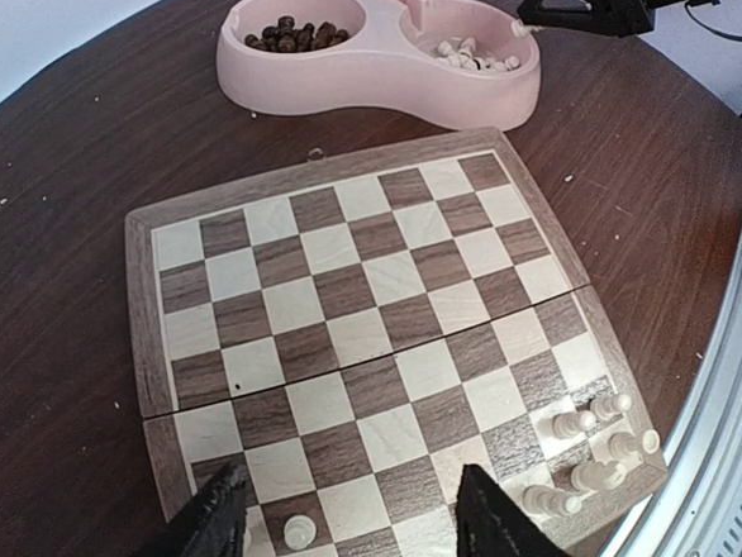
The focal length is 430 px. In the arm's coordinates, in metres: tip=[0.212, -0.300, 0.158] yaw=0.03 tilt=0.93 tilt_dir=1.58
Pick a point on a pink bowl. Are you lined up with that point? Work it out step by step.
Pink bowl: pixel (396, 22)
Where the gripper would land if it went straight down: (345, 483)
Error right in the picture ≈ 0.042 m
Error up in the picture ≈ 0.348 m
Picture right, in the arm's axes = (cos(yaw), sin(yaw)) = (cos(0.03), sin(0.03)) = (1.000, 0.030)
Picture up, in the arm's axes = (-sin(yaw), cos(yaw)) = (-0.030, 1.000)
Move = error right × picture right + error up × picture up = 0.042 × (1.000, 0.030) + 0.348 × (-0.030, 1.000) = (0.032, 0.349) m
Goal = tip + move = (0.212, -0.300) + (0.032, 0.349) = (0.244, 0.049) m
Length of the move = √(0.032² + 0.349²) = 0.350 m
Lined up (within 0.02 m)? 0.350 ≥ 0.02, so no
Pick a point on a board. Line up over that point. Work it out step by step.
Board: pixel (360, 323)
Where the gripper would land if it went straight down: (345, 483)
Error right in the picture ≈ 0.008 m
Error up in the picture ≈ 0.088 m
Picture right, in the arm's axes = (cos(yaw), sin(yaw)) = (cos(0.03), sin(0.03)) = (1.000, 0.030)
Picture up, in the arm's axes = (-sin(yaw), cos(yaw)) = (-0.030, 1.000)
Move = error right × picture right + error up × picture up = 0.008 × (1.000, 0.030) + 0.088 × (-0.030, 1.000) = (0.005, 0.088) m
Goal = tip + move = (0.212, -0.300) + (0.005, 0.088) = (0.217, -0.212) m
Length of the move = √(0.005² + 0.088²) = 0.088 m
Lined up already (within 0.02 m)? 0.088 ≥ 0.02, so no
